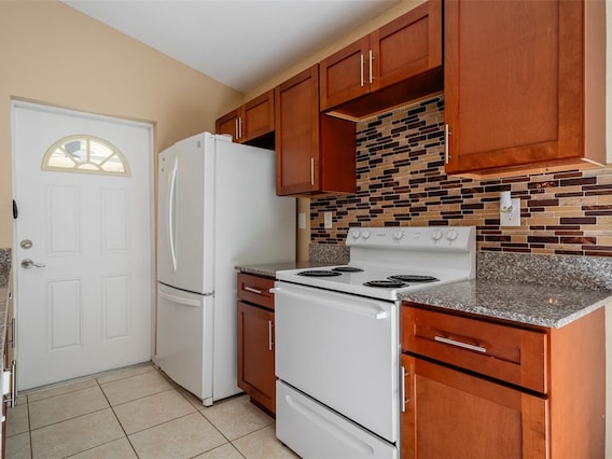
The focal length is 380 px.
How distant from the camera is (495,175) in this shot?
1.67 m

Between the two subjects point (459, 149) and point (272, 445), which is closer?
point (459, 149)

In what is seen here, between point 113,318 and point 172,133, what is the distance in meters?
1.55

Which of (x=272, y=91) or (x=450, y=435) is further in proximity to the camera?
(x=272, y=91)

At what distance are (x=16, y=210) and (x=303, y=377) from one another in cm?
223

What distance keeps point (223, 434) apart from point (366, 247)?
1310mm

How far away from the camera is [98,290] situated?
2.82 metres

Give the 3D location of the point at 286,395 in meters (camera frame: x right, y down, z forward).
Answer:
(-0.10, 0.84, 1.89)

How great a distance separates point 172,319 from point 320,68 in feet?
6.25

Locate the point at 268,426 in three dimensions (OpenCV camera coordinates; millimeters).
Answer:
(-212, 1115, 2128)

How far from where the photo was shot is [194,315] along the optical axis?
7.82 feet

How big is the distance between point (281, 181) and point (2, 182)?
1.78 metres

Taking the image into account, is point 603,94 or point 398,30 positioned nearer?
point 603,94

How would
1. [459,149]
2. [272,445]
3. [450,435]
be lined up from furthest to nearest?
[272,445]
[459,149]
[450,435]

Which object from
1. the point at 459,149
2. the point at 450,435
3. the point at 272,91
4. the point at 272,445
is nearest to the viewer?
the point at 450,435

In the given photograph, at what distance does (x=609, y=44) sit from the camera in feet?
4.73

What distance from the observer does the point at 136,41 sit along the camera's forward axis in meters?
2.88

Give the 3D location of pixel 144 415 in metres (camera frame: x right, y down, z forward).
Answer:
(-0.97, 1.11, 2.23)

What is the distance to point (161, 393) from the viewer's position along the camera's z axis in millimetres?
2509

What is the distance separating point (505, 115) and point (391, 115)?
863 mm

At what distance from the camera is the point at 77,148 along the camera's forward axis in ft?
8.98

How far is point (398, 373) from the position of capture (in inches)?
54.7

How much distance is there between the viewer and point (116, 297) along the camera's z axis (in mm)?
2904
